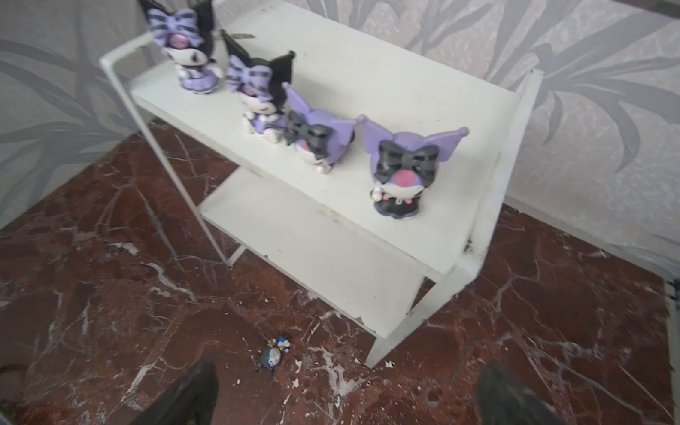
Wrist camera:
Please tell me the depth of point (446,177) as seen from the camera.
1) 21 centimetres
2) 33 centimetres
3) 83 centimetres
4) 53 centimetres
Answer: 1
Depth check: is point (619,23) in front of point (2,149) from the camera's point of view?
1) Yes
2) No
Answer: 1
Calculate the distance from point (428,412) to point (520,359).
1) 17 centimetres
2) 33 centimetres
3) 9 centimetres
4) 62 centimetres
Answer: 1
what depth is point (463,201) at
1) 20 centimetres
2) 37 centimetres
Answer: 1
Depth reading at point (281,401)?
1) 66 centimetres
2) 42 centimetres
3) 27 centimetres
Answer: 2
